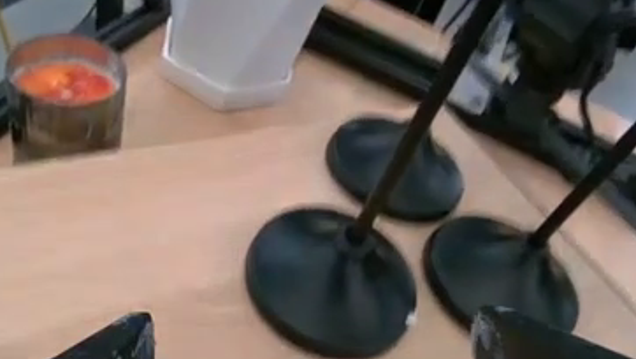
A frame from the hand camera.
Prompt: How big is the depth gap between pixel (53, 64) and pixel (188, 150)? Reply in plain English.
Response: Measured from the camera, pixel (53, 64) sits behind pixel (188, 150) by 12.7 centimetres.

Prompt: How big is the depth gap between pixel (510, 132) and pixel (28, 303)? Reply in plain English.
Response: Measured from the camera, pixel (510, 132) sits behind pixel (28, 303) by 42.7 centimetres.

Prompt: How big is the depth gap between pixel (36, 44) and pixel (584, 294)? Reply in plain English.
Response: Measured from the camera, pixel (36, 44) sits behind pixel (584, 294) by 10.8 centimetres.

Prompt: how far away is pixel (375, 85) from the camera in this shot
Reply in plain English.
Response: The camera sees pixel (375, 85) at a depth of 62.2 centimetres.

